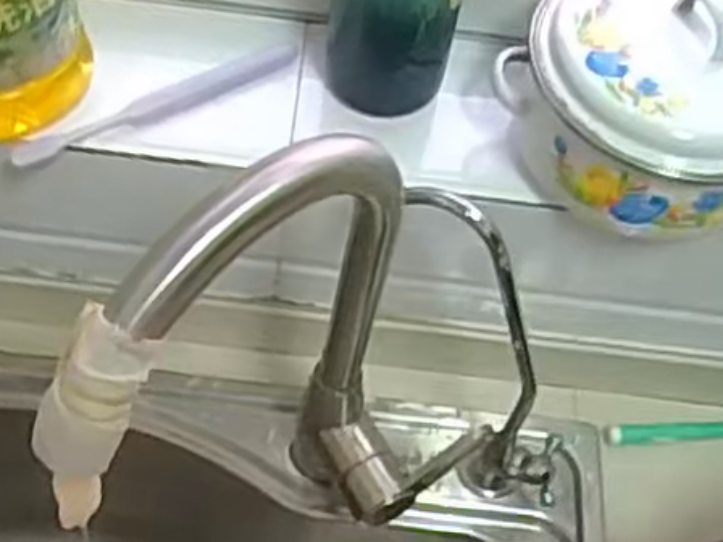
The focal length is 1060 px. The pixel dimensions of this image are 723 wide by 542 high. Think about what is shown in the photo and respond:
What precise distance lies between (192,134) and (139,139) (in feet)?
0.106

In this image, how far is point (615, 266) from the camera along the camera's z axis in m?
0.850

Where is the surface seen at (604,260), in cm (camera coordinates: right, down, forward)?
(19.0, -0.6, 85.1)

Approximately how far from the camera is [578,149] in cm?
58.2

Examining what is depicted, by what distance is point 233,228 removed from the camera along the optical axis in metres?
0.382

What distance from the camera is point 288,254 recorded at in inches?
26.90

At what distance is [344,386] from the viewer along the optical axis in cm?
60.3

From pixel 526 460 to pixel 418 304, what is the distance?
0.133 meters

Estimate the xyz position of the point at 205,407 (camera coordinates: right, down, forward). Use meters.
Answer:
(-0.106, 0.093, 0.710)

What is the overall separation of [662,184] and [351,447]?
0.748ft

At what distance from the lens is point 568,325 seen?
765 mm

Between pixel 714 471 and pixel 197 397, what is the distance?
1.212ft

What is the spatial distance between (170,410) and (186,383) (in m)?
0.024

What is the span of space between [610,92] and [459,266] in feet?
0.616

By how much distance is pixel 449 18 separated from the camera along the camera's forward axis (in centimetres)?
61.7

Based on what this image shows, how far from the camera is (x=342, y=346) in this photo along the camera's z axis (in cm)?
57.8

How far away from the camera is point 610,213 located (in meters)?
0.601

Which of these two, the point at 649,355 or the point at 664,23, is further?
the point at 649,355

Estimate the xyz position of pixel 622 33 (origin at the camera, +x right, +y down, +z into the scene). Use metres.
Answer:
(0.136, -0.123, 0.583)
